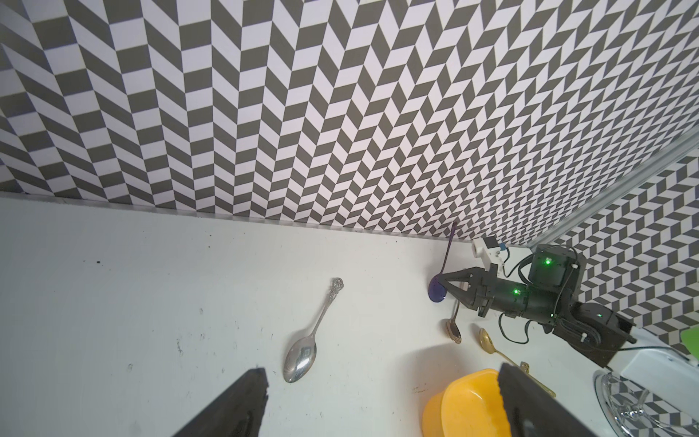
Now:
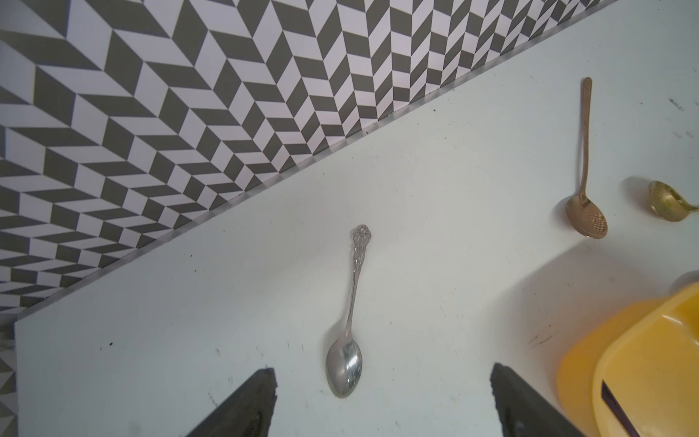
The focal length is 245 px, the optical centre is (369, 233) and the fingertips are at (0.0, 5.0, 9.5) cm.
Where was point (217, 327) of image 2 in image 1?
[205, 293]
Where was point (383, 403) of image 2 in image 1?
[316, 397]
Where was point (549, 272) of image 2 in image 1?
[431, 353]
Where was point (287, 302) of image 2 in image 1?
[270, 300]
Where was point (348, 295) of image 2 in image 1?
[316, 315]
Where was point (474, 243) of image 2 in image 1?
[396, 320]
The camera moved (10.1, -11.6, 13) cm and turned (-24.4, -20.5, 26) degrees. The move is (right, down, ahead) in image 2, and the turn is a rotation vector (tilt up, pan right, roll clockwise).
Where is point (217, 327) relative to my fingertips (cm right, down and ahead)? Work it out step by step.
In image 1: (205, 293)
Lens distortion: small
Corrected for the turn = (205, 293) rotated by (24.4, 20.5, -26) degrees = (327, 225)
Parallax in x = 327 - 217 = 110 px
Pixels from centre = 327 - 369 = -42 px
Depth = (focal length · move right - pixels from centre · move ahead) / parallax = (245 · 10.1 - (-42) · 13) / 110 = (2474.5 - (-546)) / 110 = 3020.5 / 110 = 27.5 cm
Right of the camera ≈ -17.2 cm
Down from the camera ≈ 9.9 cm
From the fingertips = (right, down, depth) - fingertips = (-17.2, 9.9, 27.5) - (0.0, 5.0, 9.5) = (-17.2, 4.9, 18.0) cm
Between the fingers? no
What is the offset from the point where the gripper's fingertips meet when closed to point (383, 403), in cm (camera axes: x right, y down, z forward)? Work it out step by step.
In image 1: (316, 397)
Lens distortion: small
Corrected for the turn = (316, 397) rotated by (24.4, 20.5, -26) degrees = (450, 265)
Parallax in y = 265 - 403 = -138 px
Pixels from centre = 265 - 233 = 32 px
Depth = (focal length · move down - pixels from centre · move ahead) / parallax = (245 · (-11.6) - 32 · 13) / (-138) = (-2842 - 416) / (-138) = -3258 / (-138) = 23.6 cm
Right of the camera ≈ 1.2 cm
Down from the camera ≈ 15.3 cm
From the fingertips = (right, down, depth) - fingertips = (1.2, 15.3, 23.6) - (0.0, 5.0, 9.5) = (1.2, 10.3, 14.1) cm
Between the fingers? no
